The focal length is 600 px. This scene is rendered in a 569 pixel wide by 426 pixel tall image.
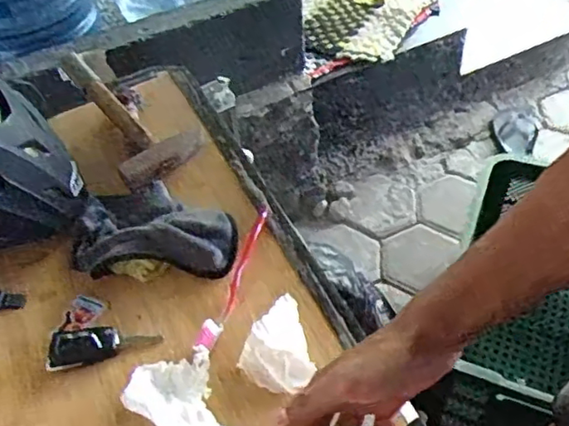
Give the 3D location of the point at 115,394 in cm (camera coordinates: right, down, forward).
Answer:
(-16.4, 17.6, 58.3)

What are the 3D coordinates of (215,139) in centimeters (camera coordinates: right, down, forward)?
(-9.1, -9.6, 78.9)

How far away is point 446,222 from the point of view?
157.9 centimetres

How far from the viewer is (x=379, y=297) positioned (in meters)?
1.089

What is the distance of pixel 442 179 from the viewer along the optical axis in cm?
167.8

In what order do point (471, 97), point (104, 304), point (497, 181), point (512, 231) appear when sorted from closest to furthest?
point (512, 231), point (104, 304), point (497, 181), point (471, 97)

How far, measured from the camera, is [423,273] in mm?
1490

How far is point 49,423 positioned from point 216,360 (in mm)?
167

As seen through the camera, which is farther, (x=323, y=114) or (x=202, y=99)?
(x=323, y=114)

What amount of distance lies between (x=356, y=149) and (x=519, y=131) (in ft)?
1.596

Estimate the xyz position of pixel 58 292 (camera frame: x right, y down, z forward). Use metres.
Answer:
(-0.256, 0.090, 0.683)

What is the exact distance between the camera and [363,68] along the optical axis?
1.551 metres

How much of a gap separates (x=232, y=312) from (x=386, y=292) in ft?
2.902

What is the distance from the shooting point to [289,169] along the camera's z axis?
1.484m

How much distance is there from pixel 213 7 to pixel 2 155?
670 millimetres

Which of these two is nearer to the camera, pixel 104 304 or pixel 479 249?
pixel 479 249

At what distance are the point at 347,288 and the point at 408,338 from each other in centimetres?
56.6

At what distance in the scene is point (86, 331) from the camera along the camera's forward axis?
2.006 ft

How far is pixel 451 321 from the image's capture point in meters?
0.410

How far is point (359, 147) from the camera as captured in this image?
1.710 m

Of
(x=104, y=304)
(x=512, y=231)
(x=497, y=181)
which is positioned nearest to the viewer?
(x=512, y=231)

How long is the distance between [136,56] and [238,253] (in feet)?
2.134

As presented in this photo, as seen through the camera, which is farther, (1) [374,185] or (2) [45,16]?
(1) [374,185]
